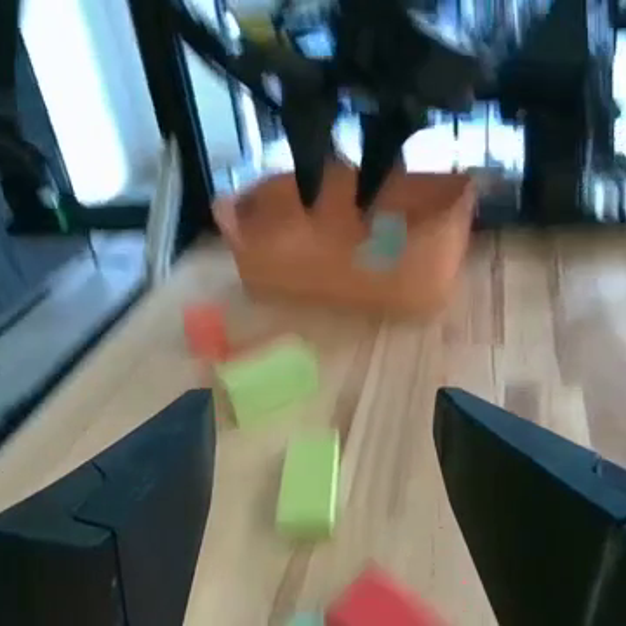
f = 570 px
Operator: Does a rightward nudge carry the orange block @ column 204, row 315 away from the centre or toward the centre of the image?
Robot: toward the centre
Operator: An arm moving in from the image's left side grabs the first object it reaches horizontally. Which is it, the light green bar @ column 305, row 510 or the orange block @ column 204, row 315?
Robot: the orange block
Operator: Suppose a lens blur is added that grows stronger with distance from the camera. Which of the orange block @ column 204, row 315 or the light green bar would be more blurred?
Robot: the orange block
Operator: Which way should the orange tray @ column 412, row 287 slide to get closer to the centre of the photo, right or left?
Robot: left
